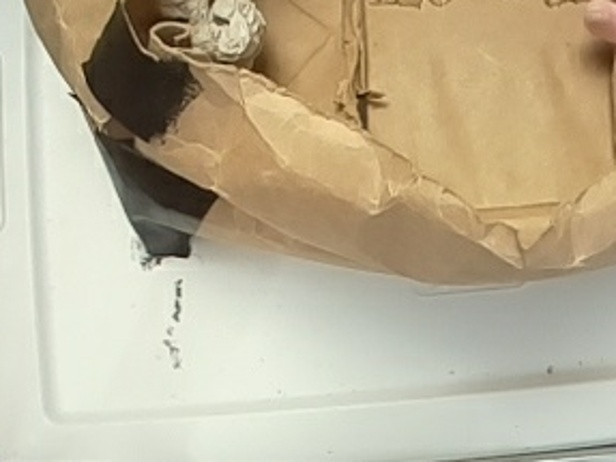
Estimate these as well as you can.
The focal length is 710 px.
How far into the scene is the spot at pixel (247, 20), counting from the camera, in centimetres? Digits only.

26.8

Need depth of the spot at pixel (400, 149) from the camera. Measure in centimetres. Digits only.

29.1

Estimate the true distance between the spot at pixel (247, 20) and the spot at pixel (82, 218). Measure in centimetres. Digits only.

11.1

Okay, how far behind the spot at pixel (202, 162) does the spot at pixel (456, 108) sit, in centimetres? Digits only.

10.2

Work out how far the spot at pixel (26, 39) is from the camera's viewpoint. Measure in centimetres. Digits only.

32.6

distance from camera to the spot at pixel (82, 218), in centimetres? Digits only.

31.0

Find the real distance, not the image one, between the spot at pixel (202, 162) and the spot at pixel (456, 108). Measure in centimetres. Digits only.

13.8

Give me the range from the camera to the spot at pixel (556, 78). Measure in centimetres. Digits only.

28.6

